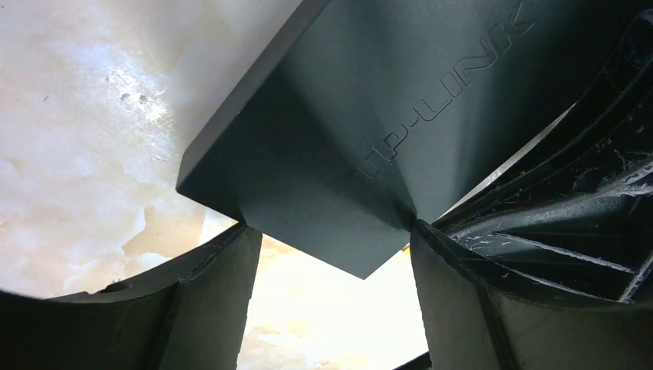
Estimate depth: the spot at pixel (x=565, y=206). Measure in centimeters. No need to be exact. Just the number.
12

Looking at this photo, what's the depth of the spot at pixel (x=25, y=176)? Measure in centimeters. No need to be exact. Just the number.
12

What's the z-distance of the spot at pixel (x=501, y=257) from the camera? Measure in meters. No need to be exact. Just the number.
0.15

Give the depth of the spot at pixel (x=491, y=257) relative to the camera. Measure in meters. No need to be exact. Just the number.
0.15

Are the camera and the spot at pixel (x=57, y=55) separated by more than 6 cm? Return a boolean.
True

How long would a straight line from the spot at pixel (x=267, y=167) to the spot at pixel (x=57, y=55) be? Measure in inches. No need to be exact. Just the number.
3

